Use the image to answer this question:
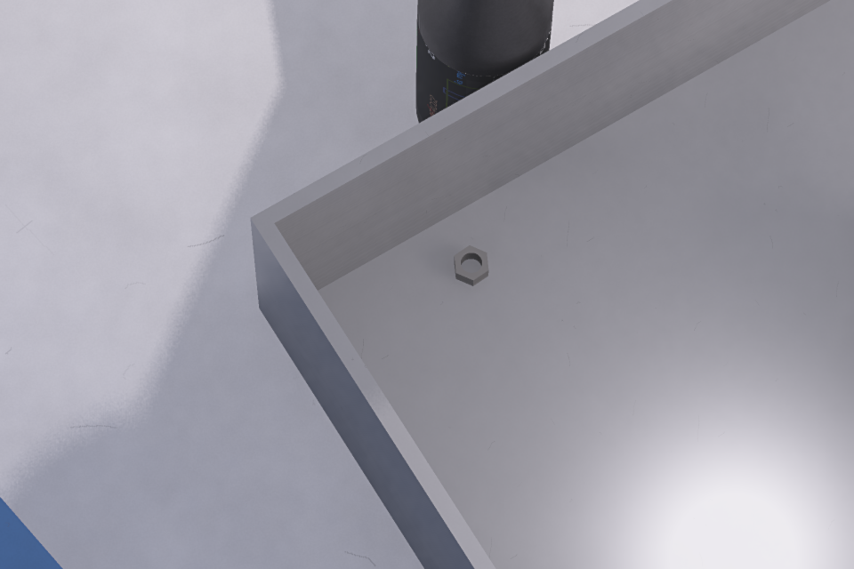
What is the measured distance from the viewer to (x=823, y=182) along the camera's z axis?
5.931 feet

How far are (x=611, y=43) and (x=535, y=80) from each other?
43 mm

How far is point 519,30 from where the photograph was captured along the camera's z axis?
5.539 ft

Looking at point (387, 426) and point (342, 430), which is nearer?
point (387, 426)

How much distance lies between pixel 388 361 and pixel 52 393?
0.536 ft

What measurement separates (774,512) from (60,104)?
0.409 metres

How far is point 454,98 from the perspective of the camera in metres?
1.744

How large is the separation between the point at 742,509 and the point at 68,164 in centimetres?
37.5

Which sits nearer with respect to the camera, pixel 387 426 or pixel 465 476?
pixel 387 426

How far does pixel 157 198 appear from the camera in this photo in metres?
1.805

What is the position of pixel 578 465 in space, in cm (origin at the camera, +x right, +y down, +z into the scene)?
(7.3, 8.7, 175.5)

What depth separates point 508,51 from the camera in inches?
66.65

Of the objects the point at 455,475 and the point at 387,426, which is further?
the point at 455,475

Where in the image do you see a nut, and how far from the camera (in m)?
(473, 255), 1.787 m

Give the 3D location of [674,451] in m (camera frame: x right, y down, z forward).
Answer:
(0.119, 0.080, 1.758)

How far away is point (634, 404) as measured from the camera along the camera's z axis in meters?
1.766

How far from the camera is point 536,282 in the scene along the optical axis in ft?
5.866

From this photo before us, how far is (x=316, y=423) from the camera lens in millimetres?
1764
